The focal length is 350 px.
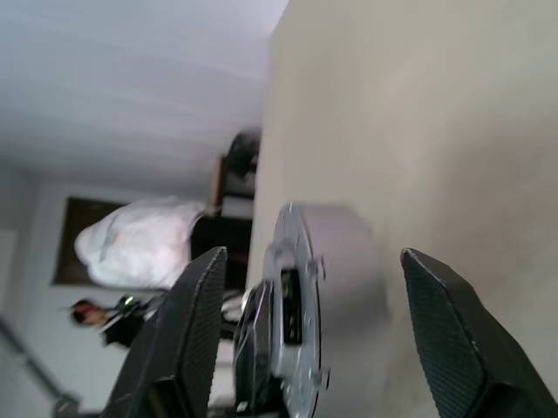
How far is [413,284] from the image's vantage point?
0.319 feet

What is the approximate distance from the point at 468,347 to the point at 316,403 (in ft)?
0.187

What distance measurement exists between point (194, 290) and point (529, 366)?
68mm

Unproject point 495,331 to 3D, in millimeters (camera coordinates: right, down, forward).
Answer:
(45, 25, 69)

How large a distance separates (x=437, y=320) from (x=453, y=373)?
0.039ft

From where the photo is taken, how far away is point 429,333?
84 mm

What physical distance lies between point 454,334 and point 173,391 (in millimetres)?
58

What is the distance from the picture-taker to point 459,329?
0.072m

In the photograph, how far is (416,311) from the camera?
9.4 centimetres

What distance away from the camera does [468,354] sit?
68 mm

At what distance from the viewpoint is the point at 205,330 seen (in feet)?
0.250

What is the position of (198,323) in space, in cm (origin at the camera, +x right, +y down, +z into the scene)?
(-1.6, 2.4, 7.3)

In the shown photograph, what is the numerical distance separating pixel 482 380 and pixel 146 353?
0.063m

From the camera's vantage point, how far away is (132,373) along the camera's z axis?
63 mm

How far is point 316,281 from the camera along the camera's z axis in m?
0.108

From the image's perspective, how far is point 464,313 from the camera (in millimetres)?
73

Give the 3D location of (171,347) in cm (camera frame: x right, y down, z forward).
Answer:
(-2.0, 2.6, 6.5)
